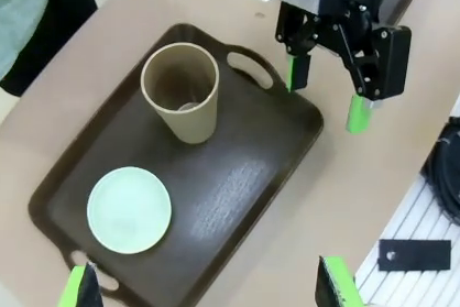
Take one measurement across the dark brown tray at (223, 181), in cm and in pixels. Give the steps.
Real size ≈ 28.7 cm
Edges: (98, 112), (251, 227)
Size in pixels = √((251 − 98)² + (227 − 112)²) = 191 px
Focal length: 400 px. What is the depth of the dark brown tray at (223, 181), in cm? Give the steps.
Depth = focal length × real size / size in pixels = 400 × 28.7 / 191 = 60.1 cm
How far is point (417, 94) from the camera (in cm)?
61.4
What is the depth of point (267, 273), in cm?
54.7
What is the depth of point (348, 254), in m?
0.554
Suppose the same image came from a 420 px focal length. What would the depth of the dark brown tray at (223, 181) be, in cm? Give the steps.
Depth = focal length × real size / size in pixels = 420 × 28.7 / 191 = 63.1 cm
